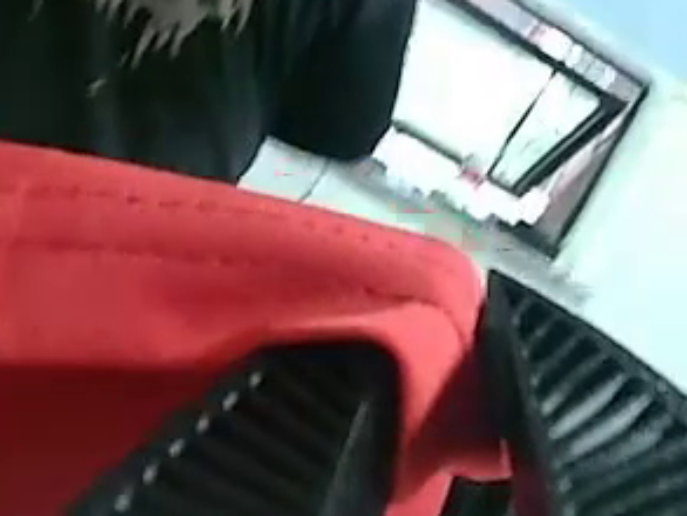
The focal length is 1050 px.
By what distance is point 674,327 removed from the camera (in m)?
2.358

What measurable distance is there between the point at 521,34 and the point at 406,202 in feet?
1.421

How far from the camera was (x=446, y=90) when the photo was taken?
2181 mm

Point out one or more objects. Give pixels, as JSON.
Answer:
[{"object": "red shirt", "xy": [8, 282]}]

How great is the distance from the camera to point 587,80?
2.220m

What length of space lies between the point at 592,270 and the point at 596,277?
0.021 meters

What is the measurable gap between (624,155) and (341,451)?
2265 mm

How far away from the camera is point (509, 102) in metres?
2.202

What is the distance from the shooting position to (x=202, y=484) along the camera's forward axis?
0.324 feet

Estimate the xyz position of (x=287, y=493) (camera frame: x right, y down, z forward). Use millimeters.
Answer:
(-5, 20, 98)

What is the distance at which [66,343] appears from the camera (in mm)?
128

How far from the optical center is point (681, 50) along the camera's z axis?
224.6cm

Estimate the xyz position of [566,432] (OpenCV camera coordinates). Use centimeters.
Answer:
(2.1, 1.7, 10.2)

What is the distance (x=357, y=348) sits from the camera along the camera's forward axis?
0.119 m

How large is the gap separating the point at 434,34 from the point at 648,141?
0.543 metres
